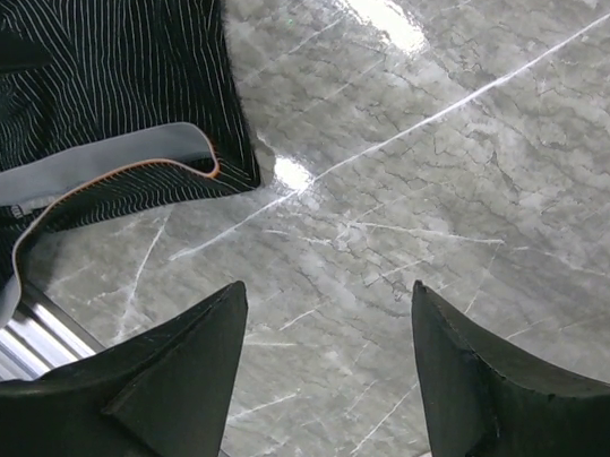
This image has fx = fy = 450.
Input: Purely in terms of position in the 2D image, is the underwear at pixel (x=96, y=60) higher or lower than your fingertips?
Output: Higher
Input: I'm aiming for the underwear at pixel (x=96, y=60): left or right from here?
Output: Left
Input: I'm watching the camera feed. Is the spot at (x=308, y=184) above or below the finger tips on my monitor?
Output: Above
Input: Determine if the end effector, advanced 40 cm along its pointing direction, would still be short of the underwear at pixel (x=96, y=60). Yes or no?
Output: No
